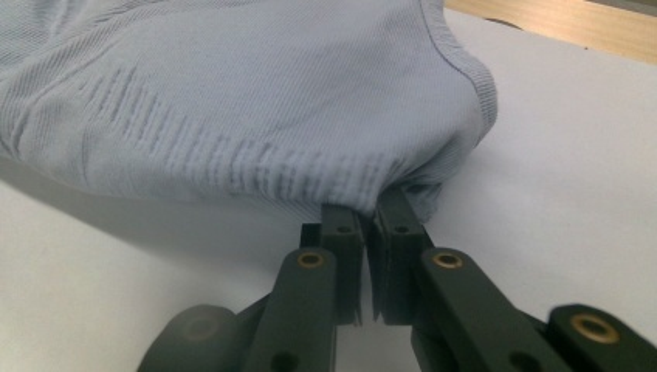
How far away from the viewer does the spot at pixel <185, 222> sit? No need to be exact. Looks like 13 centimeters.
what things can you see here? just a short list light blue fabric, dark gripper fingers, white surface, a strip of light wood
Distance, the point at <354, 186> to the spot at pixel <337, 70>? No need to be exact. ~3 centimeters
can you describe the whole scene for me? a dark two-fingered gripper reaches up from the bottom of the view, with its tips at the edge of a piece of light blue ribbed fabric. the fabric is bunched up over a plain white surface, and a bit of light wood shows in the top right corner.
depth of the point at <354, 186>
No need to be exact. Somewhere near 9 centimeters.
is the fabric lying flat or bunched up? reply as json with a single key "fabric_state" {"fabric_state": "bunched up"}
I need the actual distance from the spot at pixel <285, 287> to the spot at pixel <391, 172>, not the on-screen one. No need to be exact. 4 centimeters or so.
